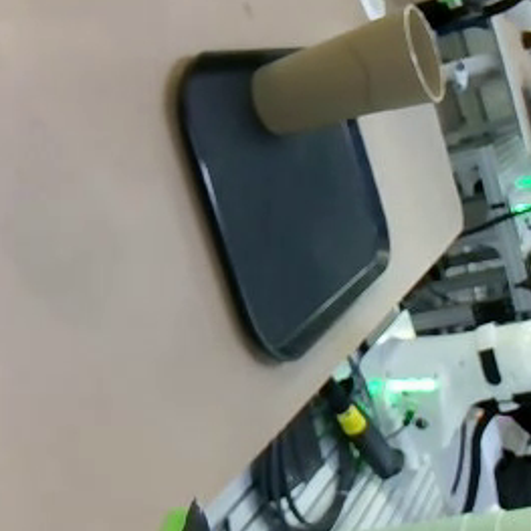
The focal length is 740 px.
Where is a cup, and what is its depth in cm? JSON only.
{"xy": [380, 65], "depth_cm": 59.4}
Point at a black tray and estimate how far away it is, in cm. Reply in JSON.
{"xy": [291, 202], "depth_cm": 68.5}
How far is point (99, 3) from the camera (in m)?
0.476
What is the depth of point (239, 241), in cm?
58.8
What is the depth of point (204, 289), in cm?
53.3
